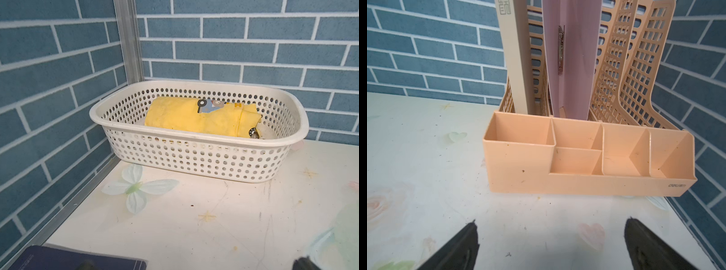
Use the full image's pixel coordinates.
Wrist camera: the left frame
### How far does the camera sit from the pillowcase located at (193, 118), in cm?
The pillowcase located at (193, 118) lies at roughly 41.7 cm from the camera.

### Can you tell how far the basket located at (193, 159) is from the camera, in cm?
The distance between the lens and the basket located at (193, 159) is 31.7 cm.

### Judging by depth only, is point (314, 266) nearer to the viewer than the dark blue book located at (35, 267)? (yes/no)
Yes

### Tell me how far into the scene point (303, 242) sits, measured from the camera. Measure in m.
Seen from the camera, point (303, 242) lies at a depth of 0.226 m.

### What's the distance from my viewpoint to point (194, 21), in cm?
Looking through the camera, point (194, 21) is about 44.9 cm away.

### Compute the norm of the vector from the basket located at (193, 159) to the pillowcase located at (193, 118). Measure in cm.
The actual distance between the basket located at (193, 159) and the pillowcase located at (193, 118) is close to 12.1 cm.

